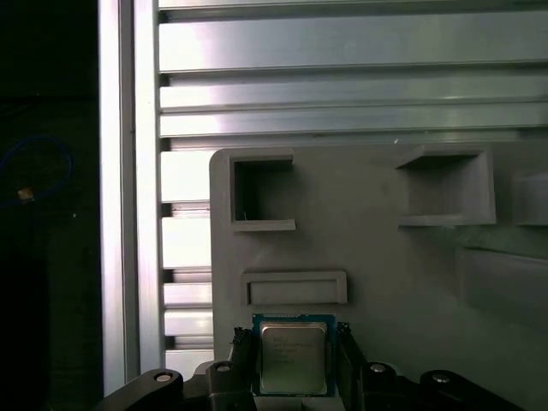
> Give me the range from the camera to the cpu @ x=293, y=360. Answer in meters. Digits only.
0.146
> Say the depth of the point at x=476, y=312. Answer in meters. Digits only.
0.194
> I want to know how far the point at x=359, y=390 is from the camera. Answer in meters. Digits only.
0.106
